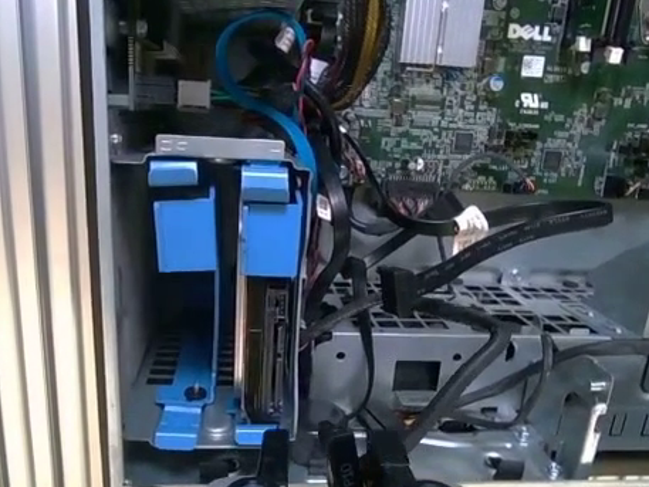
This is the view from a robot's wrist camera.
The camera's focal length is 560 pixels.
The silver-grey blue-framed disk at x=273, y=341 vs the spot at x=200, y=357: is the first one farther from the camera? Answer: no
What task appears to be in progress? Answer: The robot or gripper appears to be working on the internal parts of a computer, possibly installing or removing a drive.
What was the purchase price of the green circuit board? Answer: The photo cannot show that.
Okay, the spot at x=350, y=416 versus the spot at x=575, y=53: which one's closer to the camera? Answer: the spot at x=350, y=416
Depth-wise, the spot at x=12, y=347 or the spot at x=516, y=472: which comes first? Answer: the spot at x=516, y=472
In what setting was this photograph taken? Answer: It was taken looking into the open metal case of a desktop computer.
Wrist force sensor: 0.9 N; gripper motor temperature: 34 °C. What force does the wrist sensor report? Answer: The wrist force sensor reports 0.9 N.
